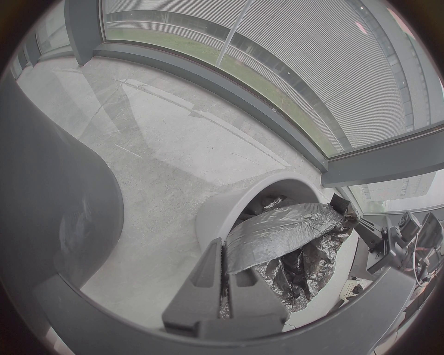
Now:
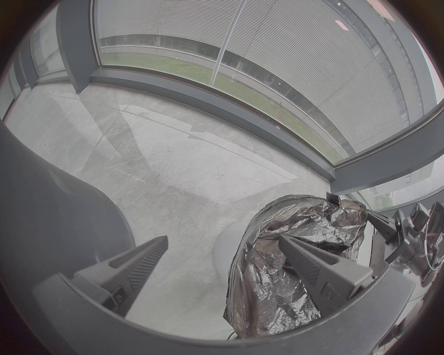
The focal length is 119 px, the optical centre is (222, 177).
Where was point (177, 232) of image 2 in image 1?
[163, 197]
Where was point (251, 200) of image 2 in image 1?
[237, 176]
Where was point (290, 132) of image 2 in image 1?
[286, 117]
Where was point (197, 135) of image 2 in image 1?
[192, 108]
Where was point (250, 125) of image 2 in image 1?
[246, 104]
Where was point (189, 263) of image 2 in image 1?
[172, 227]
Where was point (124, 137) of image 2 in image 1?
[122, 106]
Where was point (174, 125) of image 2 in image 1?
[171, 98]
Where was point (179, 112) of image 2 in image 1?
[177, 86]
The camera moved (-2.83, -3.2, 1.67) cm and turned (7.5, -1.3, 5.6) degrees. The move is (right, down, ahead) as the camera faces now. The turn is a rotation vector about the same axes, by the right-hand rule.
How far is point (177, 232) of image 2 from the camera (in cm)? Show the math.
Same point in image 1: (163, 197)
Lens distortion: too large to triangulate
Depth ~ 26.8 cm
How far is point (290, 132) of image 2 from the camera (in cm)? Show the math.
Same point in image 1: (286, 117)
Lens distortion: too large to triangulate
Depth ~ 45.0 cm
